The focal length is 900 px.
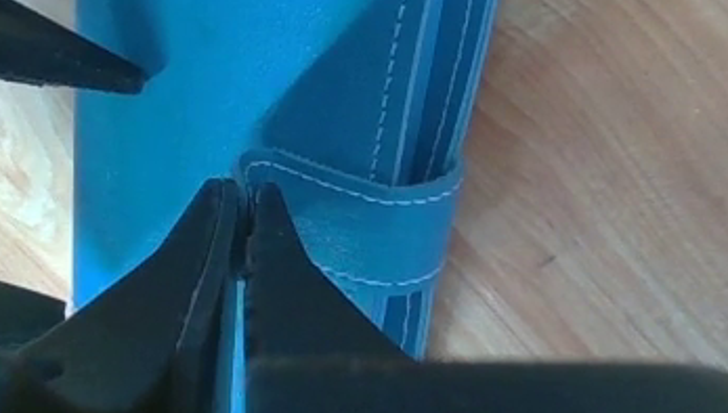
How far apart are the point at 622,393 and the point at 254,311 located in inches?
2.38

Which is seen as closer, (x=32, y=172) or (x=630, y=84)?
(x=630, y=84)

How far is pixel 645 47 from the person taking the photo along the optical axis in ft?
0.47

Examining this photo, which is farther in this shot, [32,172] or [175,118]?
[32,172]

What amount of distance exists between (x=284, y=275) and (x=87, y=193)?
0.10 metres

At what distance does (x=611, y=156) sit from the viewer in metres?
0.15

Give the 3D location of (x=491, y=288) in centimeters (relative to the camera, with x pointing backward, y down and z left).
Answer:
(-17.6, 1.5, -2.3)

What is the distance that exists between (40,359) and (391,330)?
9.7 centimetres

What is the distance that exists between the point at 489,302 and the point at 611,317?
22mm

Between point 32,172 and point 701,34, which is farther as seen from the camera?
point 32,172

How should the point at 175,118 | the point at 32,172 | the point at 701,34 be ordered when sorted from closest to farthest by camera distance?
the point at 701,34, the point at 175,118, the point at 32,172

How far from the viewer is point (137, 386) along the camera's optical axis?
6.9 centimetres

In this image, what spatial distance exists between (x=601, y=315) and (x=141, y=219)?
8.8cm

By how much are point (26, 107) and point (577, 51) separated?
12.8 cm

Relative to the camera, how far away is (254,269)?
4.08 inches

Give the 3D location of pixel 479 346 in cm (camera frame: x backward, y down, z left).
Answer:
(-18.3, 2.7, -2.2)

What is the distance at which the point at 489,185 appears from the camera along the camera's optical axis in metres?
0.17

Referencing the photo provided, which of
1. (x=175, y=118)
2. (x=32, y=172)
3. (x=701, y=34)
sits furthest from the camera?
(x=32, y=172)

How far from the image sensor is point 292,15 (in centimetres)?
14.0

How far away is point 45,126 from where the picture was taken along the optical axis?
0.675 ft

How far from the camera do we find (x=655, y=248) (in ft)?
0.52

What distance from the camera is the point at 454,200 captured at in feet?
0.51

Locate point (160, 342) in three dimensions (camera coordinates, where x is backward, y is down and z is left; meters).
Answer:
(-0.082, 0.012, 0.019)
